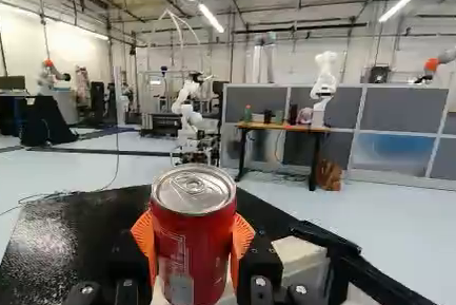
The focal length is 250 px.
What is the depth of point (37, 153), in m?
4.520
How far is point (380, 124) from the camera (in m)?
3.098
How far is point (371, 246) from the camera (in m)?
1.880
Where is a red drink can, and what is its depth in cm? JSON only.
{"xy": [193, 268], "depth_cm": 17.5}
